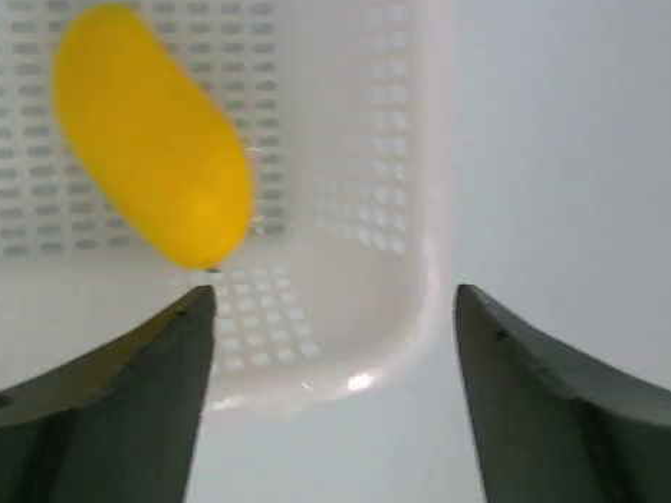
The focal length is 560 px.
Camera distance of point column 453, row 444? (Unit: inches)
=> 14.2 inches
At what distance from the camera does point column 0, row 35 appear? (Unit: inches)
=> 9.7 inches
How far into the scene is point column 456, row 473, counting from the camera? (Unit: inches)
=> 14.5 inches
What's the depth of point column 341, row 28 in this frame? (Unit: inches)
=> 10.8 inches
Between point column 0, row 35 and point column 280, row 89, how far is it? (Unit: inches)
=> 5.1 inches
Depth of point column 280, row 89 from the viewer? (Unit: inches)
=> 11.4 inches
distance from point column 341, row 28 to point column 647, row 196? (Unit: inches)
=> 9.4 inches
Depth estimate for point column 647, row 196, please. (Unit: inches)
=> 14.5 inches
